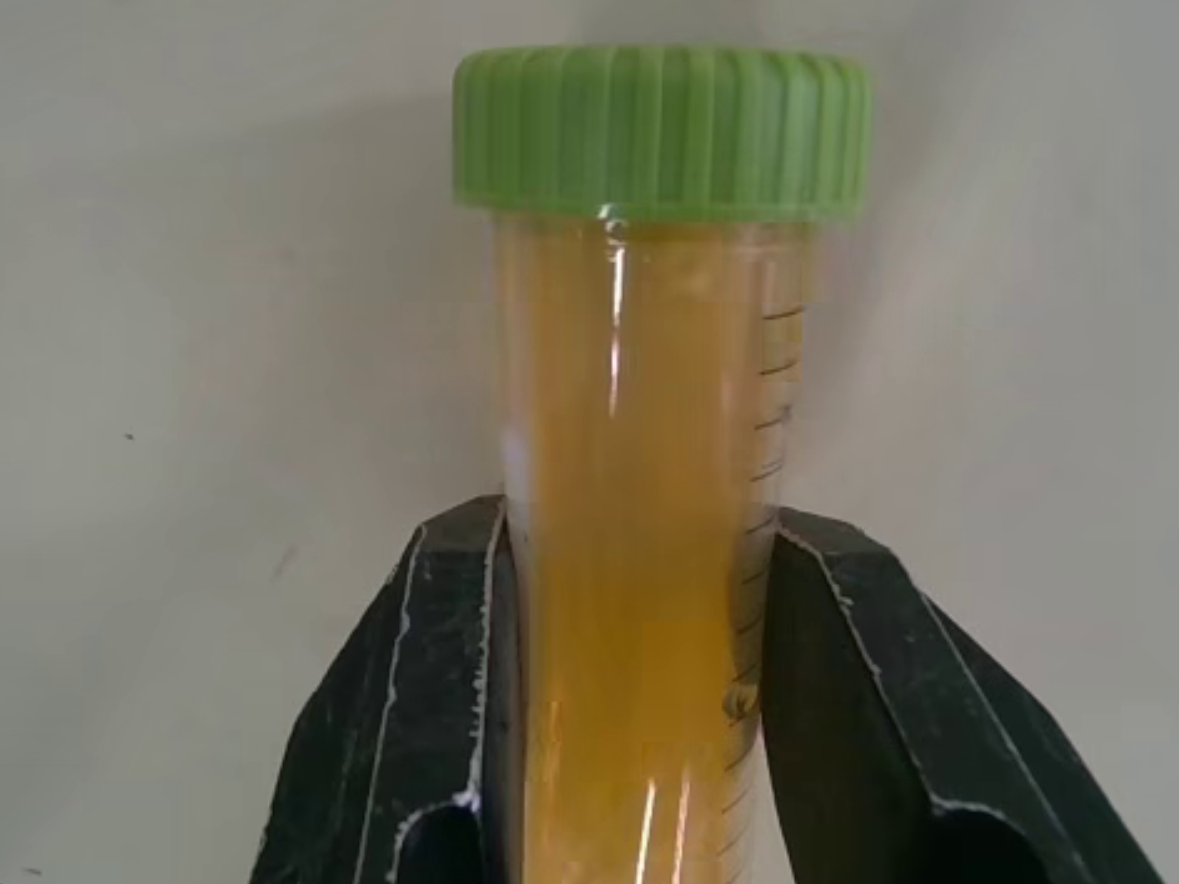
Input: For a two-finger grasp, how wide is the green cap? Use a full sentence.
Output: Edge to edge, the green cap spans 12 mm.
Input: Guess the length of the green cap. Use a full sentence.
Output: Taking its longest dimension, the green cap measures about 34 mm.
Input: Checking: how far is the green cap from my camera right now? Use a full sentence.
Output: From the lens, the green cap is about 73 mm away.
